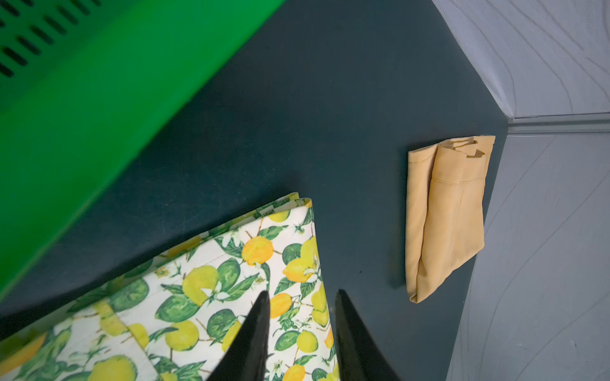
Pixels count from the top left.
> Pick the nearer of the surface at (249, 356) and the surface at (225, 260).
Pretty sure it's the surface at (249, 356).
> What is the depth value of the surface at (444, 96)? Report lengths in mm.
Its depth is about 284 mm.
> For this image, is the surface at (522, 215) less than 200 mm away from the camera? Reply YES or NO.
NO.
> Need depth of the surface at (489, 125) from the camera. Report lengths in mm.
I'd estimate 385 mm.
